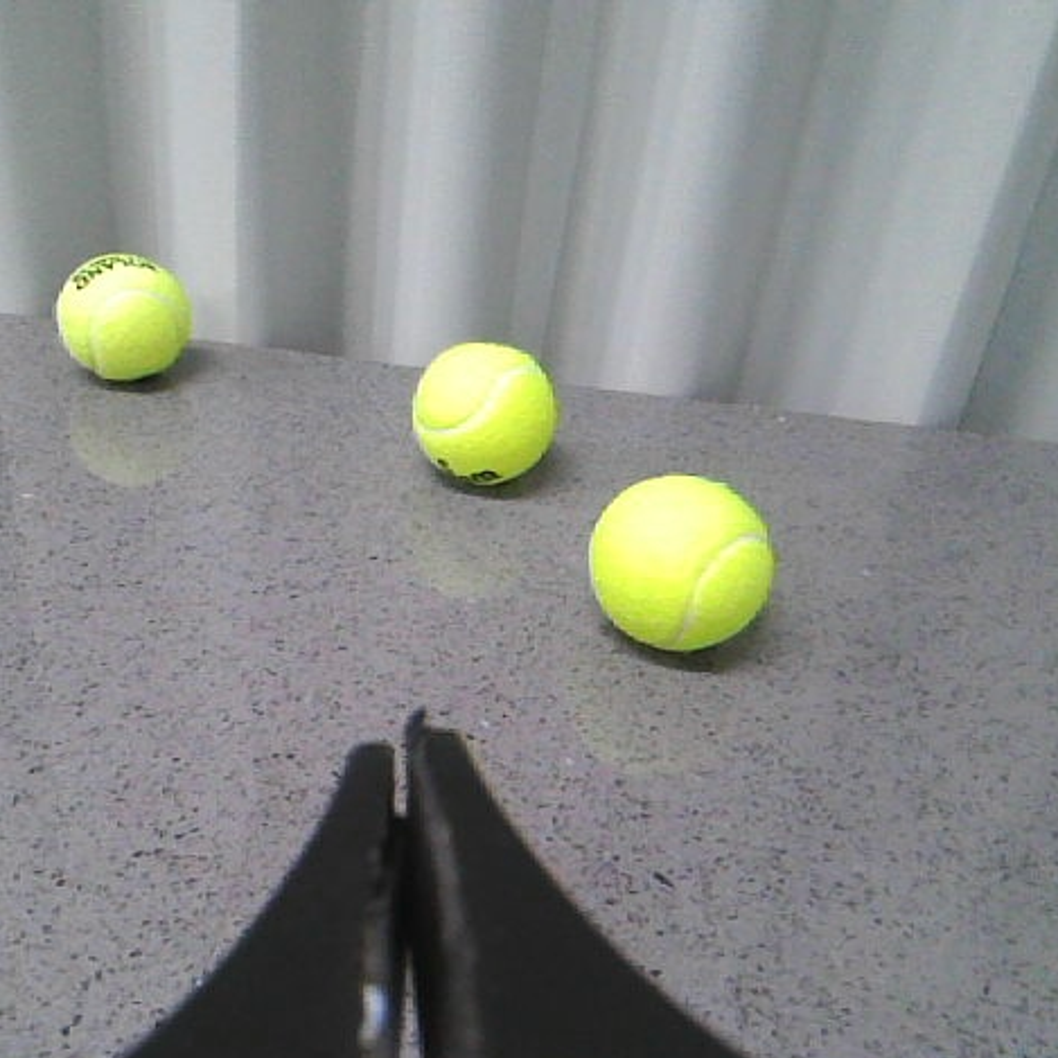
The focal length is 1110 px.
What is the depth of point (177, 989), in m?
0.29
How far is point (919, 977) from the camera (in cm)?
30.8
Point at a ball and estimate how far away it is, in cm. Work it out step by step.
Location: (682, 558)
Edges: (615, 498), (743, 626)
Size in the image = √((743 - 615)² + (626 - 498)²) = 181 px
Real size ≈ 6.5 cm
Distance from the camera = focal length × real size / size in the image = 1110 × 6.5 / 181 = 39.9 cm
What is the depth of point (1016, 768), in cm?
38.3
